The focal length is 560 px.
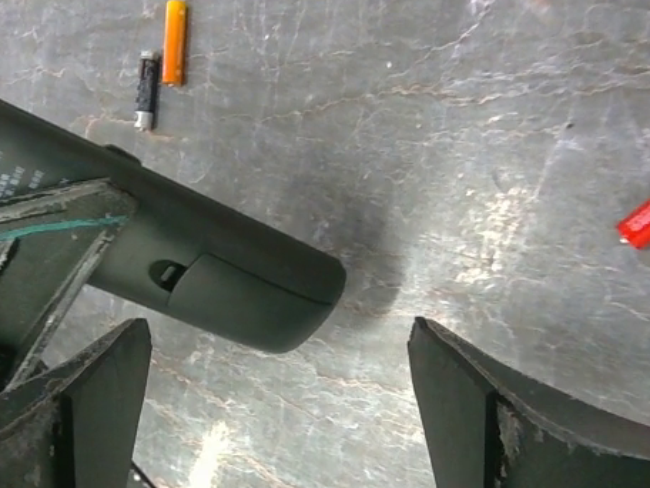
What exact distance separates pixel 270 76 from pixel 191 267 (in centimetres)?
12.2

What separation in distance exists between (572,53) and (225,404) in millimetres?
212

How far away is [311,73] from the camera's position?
25.0 centimetres

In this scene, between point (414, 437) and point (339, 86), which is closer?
point (414, 437)

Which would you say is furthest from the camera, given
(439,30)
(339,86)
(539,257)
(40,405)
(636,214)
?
(339,86)

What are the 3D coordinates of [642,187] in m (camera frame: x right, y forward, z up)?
(0.099, 0.180, 0.017)

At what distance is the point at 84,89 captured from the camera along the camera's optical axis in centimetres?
34.6

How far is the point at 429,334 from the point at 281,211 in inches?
5.34

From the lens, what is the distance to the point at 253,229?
18.8cm

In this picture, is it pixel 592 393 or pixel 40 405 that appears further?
pixel 592 393

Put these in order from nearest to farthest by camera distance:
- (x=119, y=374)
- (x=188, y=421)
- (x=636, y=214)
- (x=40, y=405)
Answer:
(x=40, y=405) → (x=119, y=374) → (x=636, y=214) → (x=188, y=421)

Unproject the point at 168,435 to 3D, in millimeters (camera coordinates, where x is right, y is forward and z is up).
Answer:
(-86, 299, -106)

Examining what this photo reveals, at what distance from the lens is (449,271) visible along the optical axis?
0.21 metres

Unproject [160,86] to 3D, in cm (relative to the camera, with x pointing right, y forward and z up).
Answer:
(-9.1, 30.6, 8.7)

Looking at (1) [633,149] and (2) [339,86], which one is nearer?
(1) [633,149]

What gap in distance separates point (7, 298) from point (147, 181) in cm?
5.6

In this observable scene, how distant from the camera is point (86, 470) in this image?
9.9cm

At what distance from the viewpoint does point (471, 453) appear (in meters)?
0.11

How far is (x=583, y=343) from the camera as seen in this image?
7.41 inches

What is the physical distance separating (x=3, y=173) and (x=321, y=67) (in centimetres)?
14.4

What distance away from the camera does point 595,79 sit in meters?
0.19

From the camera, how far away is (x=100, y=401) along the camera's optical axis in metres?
0.11

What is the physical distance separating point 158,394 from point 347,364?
0.13 metres
